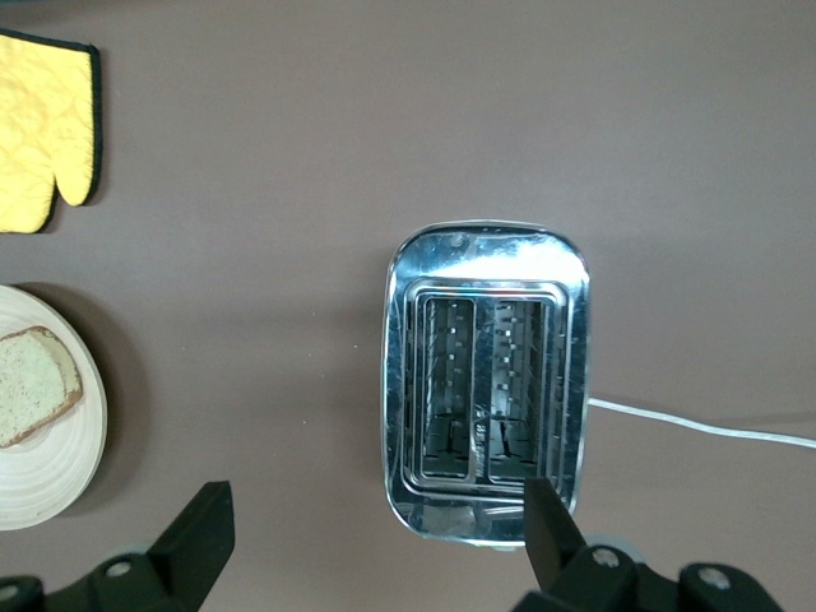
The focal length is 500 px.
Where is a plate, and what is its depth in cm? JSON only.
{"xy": [58, 490], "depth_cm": 59.9}
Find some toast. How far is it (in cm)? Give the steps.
Position in the image: (37, 384)
Edge pixels: (41, 327), (41, 427)
Size in the image = 427 - 327 = 100 px
Actual size ≈ 12.7 cm
Distance = focal length * actual size / size in the image = 500 * 12.7 / 100 = 63.5 cm
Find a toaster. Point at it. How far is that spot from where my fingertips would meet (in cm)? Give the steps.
Where the fingertips would meet: at (378, 487), depth ≈ 16.4 cm
Toaster: at (487, 384), depth ≈ 36.9 cm
Forward = object depth - fingertip depth = 36.9 - 16.4 = 20.5 cm
Right of the fingertips ≈ 6.8 cm
Down from the fingertips ≈ -0.3 cm
Total distance = sqrt(forward^2 + right^2 + down^2) = sqrt(20.5^2 + 6.8^2 + (-0.3)^2) = 21.6 cm
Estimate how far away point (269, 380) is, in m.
0.574
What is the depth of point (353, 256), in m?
0.548
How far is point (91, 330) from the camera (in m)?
0.597
